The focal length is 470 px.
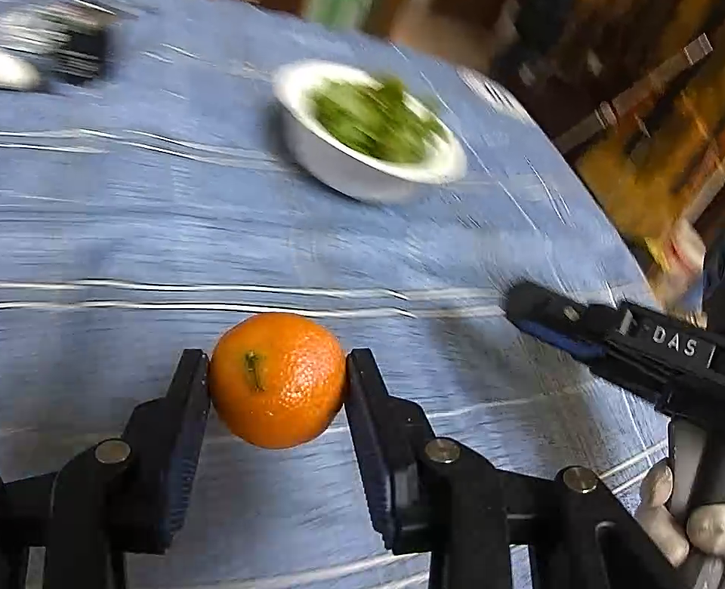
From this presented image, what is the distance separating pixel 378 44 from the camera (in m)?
0.571

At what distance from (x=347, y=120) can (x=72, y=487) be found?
320 mm

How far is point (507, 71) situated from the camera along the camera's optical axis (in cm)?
294.1

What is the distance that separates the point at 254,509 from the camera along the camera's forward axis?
0.183m

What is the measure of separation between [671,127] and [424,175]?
2042mm

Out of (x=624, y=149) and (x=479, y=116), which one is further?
(x=624, y=149)

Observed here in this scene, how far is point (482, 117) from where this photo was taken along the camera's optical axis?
0.546 metres

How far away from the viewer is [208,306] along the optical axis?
0.763 ft

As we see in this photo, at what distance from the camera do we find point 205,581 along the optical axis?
15.5 centimetres

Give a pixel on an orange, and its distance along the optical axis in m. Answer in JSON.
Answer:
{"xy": [278, 380], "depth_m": 0.110}

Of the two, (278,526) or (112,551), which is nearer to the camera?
(112,551)

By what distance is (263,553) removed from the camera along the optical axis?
0.173 meters

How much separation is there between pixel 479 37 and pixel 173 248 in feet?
14.686

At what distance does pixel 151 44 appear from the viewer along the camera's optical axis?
36.7cm

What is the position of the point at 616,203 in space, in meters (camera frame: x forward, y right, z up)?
(1.976, 1.245, 0.390)

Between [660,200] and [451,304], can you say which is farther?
[660,200]

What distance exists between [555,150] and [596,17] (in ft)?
10.235

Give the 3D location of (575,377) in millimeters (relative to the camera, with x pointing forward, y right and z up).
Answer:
(322, 162, -65)
